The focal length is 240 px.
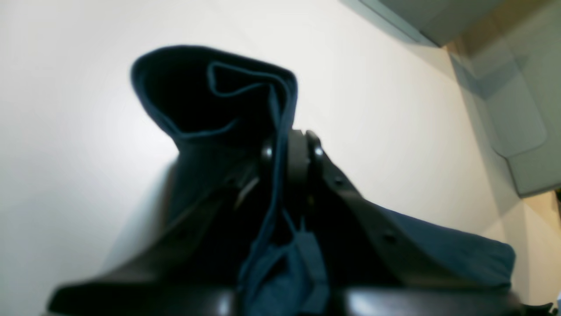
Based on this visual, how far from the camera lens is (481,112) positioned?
595mm

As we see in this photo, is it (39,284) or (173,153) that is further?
(173,153)

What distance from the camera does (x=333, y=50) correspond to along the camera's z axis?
15.85 inches

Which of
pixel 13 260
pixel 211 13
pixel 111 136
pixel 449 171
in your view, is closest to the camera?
pixel 13 260

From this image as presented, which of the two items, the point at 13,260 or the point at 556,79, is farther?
the point at 556,79

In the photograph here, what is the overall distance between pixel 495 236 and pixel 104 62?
632 mm

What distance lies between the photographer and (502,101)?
651 mm

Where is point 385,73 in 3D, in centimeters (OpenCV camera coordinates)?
(19.0, -16.5, 45.2)

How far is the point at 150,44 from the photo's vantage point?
0.253 meters

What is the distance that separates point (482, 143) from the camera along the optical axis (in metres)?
0.538

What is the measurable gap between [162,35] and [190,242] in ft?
0.925

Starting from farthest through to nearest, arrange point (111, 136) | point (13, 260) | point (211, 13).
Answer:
1. point (211, 13)
2. point (111, 136)
3. point (13, 260)

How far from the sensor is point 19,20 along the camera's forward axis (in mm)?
204

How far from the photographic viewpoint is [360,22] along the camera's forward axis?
0.486 meters

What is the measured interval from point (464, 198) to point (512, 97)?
0.434 metres

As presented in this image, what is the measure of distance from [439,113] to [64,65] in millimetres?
590

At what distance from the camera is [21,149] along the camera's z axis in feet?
0.562

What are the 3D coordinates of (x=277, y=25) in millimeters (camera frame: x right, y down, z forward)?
(-12, -205, 361)

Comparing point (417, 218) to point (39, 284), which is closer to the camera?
point (39, 284)

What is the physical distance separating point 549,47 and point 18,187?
99.9 centimetres

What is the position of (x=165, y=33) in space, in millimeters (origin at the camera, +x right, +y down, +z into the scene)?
(-135, -143, 267)

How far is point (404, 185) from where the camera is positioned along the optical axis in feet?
1.180

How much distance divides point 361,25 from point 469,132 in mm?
337
